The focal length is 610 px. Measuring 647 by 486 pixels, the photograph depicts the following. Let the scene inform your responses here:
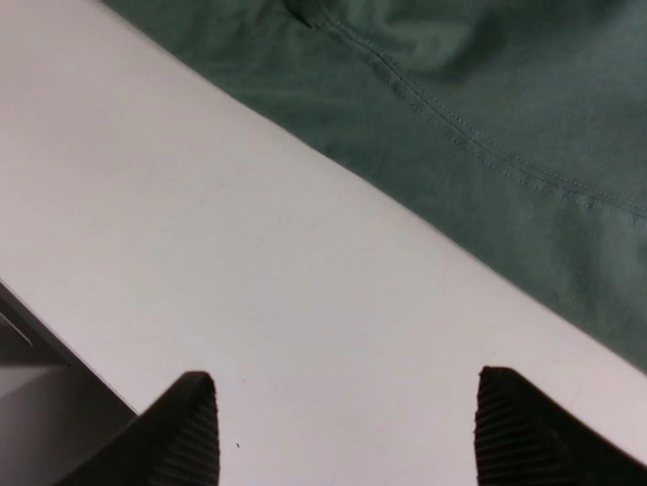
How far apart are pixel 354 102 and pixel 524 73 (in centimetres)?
6.8

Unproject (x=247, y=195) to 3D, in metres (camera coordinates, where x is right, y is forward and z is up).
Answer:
(-0.033, 0.264, 0.020)

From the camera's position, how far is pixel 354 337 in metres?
0.271

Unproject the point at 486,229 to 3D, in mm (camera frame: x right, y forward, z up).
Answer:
(69, 259, 6)

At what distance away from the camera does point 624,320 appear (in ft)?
0.870

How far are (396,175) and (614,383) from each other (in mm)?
137

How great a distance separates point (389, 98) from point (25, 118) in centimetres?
15.3

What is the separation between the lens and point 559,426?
9.0 cm

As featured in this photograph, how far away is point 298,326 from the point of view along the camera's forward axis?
0.271m

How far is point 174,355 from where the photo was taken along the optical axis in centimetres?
27.8

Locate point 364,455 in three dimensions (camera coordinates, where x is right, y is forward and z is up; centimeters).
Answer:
(1.9, 28.1, -9.8)

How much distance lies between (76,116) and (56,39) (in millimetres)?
32

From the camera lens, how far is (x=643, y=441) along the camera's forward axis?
0.279 meters

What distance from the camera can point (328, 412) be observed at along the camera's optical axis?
278mm

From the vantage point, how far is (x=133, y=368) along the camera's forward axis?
0.920 ft

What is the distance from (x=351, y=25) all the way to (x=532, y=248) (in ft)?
0.388

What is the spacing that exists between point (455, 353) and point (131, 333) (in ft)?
0.481

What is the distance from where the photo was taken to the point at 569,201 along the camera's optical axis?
253 mm
